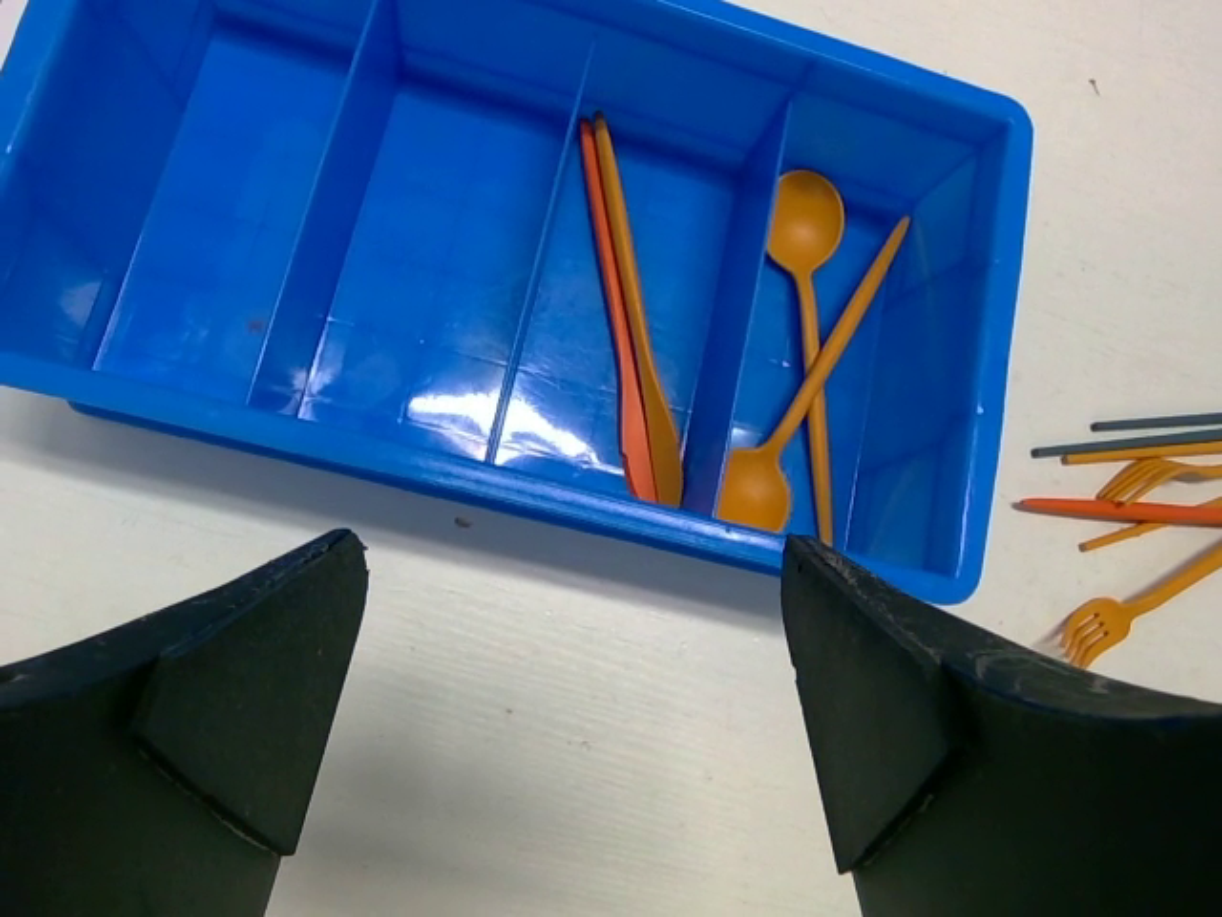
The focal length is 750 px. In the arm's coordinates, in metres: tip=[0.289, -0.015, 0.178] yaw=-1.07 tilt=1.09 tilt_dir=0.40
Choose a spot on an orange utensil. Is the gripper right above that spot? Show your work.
Orange utensil: pixel (634, 438)
Going straight down, the gripper lands at: (507, 582)
Error right in the image: about 0.051 m
Error up in the image: about 0.061 m
Image right, in the arm's axes = (cos(yaw), sin(yaw)) = (cos(-1.07), sin(-1.07)) = (0.480, -0.877)
Image up, in the arm's axes = (-sin(yaw), cos(yaw)) = (0.877, 0.480)
Move = error right * image right + error up * image up = 0.051 * (0.480, -0.877) + 0.061 * (0.877, 0.480) = (0.078, -0.015) m
Goal = tip + move = (0.289, -0.015) + (0.078, -0.015) = (0.367, -0.030) m
Length of the move = sqrt(0.078^2 + (-0.015)^2) = 0.079 m
Lined up (within 0.02 m)? 0.079 >= 0.02, so no
